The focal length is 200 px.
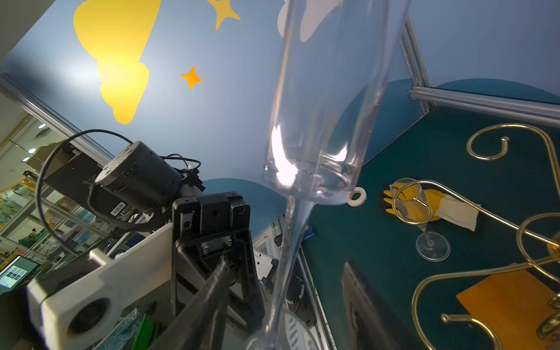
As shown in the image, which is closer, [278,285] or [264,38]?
[278,285]

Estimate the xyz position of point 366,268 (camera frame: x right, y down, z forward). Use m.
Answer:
(0.236, 0.269, 0.539)

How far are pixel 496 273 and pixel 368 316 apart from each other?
0.514 meters

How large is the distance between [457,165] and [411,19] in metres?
0.447

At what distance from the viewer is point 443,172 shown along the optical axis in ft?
1.903

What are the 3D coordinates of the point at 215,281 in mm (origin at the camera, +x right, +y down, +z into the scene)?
(-26, 43, 77)

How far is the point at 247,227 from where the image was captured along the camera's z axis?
0.643 feet

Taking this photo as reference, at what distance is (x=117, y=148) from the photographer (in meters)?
0.647

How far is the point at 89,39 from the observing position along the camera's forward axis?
53.1 centimetres

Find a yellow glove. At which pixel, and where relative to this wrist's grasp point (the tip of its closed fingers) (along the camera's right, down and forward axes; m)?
[436, 199], offset (0.406, 0.037, 0.417)

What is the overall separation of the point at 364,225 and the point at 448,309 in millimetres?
257

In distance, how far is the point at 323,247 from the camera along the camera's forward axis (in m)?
0.667

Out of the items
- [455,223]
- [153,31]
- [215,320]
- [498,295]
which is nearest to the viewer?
[215,320]

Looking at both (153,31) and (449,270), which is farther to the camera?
(153,31)

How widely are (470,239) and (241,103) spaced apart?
70.0 cm

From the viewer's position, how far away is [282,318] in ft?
0.206

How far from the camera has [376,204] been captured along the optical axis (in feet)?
2.131

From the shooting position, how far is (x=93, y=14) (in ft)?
1.683
